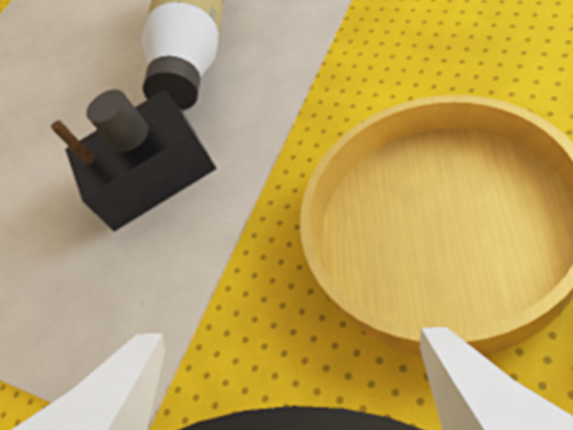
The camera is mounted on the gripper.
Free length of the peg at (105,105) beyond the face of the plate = 0.9 inches
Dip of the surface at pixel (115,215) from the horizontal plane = 90°
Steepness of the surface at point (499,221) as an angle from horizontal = 0°
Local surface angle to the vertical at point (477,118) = 3°
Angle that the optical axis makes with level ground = 53°
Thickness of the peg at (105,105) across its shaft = 0.8 inches
